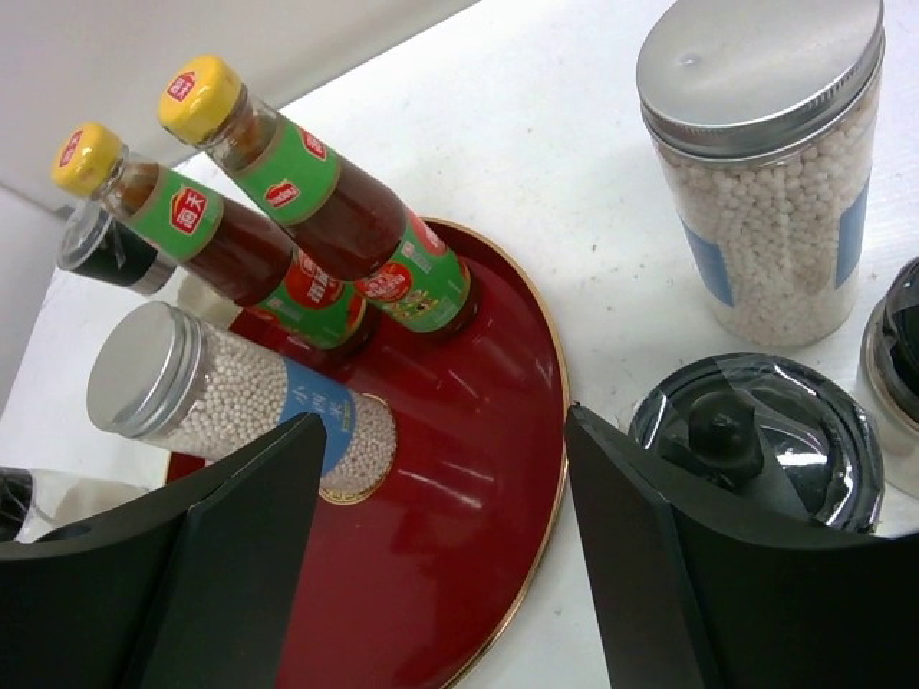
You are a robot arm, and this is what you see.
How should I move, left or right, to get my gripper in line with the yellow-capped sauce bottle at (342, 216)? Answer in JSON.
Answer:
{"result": "left"}
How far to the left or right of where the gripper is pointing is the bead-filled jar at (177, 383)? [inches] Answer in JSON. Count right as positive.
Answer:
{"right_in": -4.2}
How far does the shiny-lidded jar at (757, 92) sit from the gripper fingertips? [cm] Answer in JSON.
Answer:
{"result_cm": 11.4}
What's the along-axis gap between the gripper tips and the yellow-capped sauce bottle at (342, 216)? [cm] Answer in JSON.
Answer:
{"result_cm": 12.6}
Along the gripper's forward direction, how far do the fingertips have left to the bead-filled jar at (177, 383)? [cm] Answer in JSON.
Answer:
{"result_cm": 5.0}
